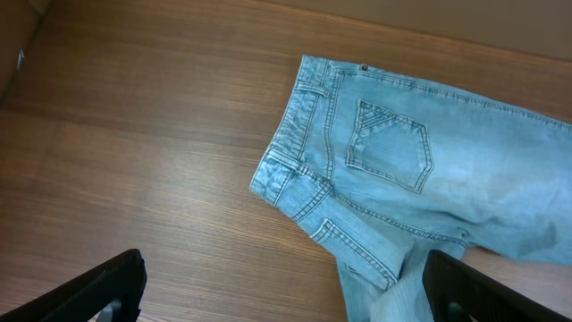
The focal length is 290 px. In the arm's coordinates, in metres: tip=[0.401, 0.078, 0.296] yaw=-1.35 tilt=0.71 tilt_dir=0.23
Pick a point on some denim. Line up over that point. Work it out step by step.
Denim: pixel (412, 168)
Spot straight below the gripper: (287, 243)
Offset right in the picture ≈ 0.179 m
Offset up in the picture ≈ 0.105 m
Picture right, in the arm's axes = (cos(yaw), sin(yaw)) = (cos(-1.35), sin(-1.35)) = (0.219, -0.976)
Picture up, in the arm's axes = (-sin(yaw), cos(yaw)) = (0.976, 0.219)
Move = offset right × picture right + offset up × picture up = 0.179 × (0.219, -0.976) + 0.105 × (0.976, 0.219) = (0.142, -0.152) m
New position = tip + move = (0.401, 0.078) + (0.142, -0.152) = (0.543, -0.074) m
Distance to move = √(0.142² + (-0.152)²) = 0.208 m
Already lined up (within 0.02 m)? 0.208 ≥ 0.02, so no
